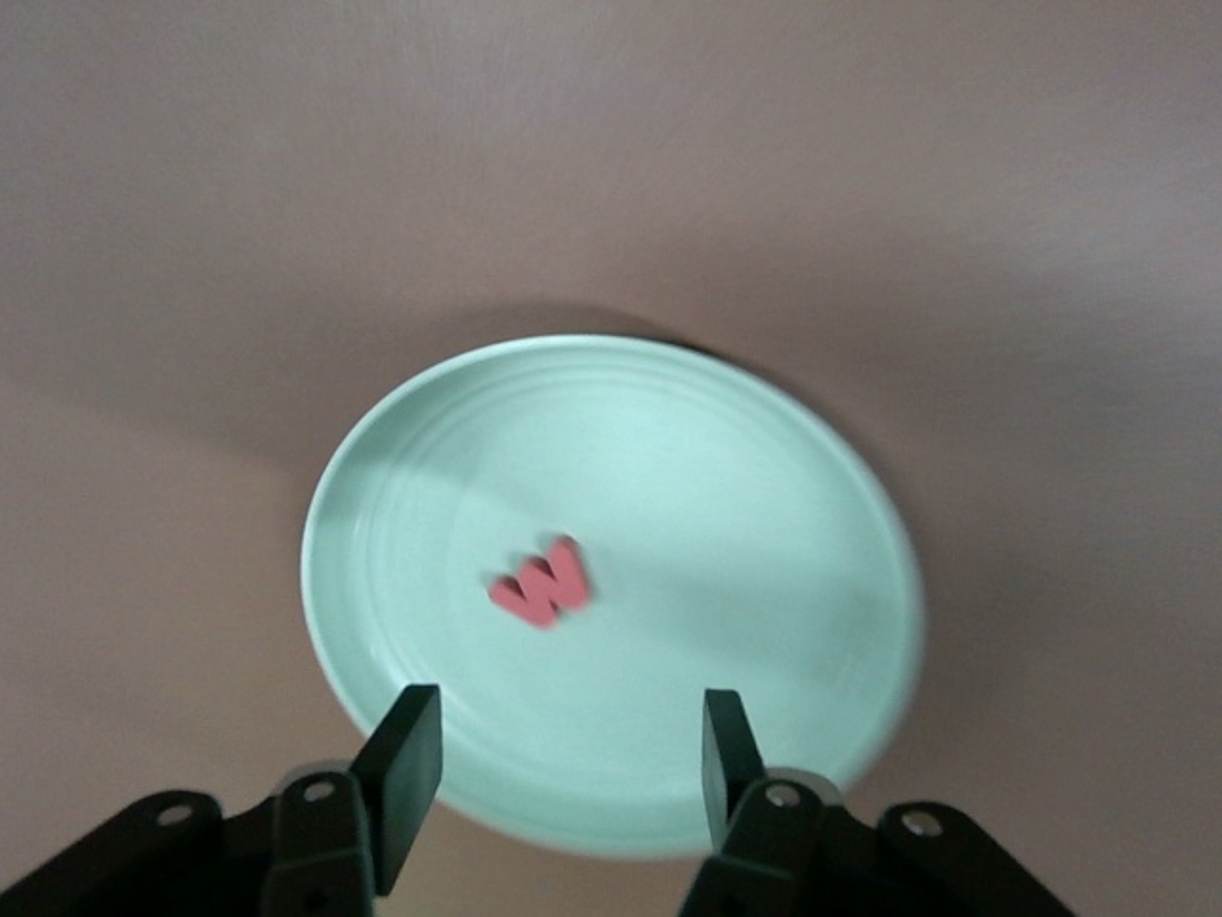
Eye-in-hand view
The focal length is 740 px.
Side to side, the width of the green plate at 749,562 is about 196 millimeters.
